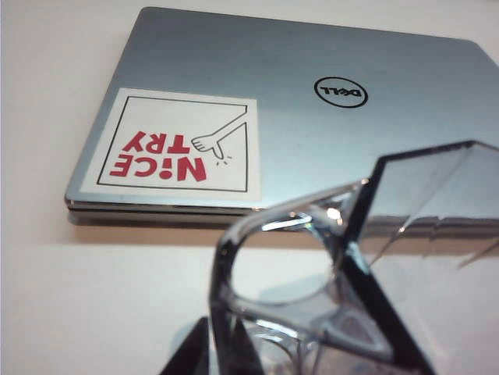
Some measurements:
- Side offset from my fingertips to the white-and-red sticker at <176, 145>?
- Left 38 mm.
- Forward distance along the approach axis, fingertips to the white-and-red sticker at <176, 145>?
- 124 mm.
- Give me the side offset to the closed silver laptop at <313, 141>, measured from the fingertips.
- Right 43 mm.
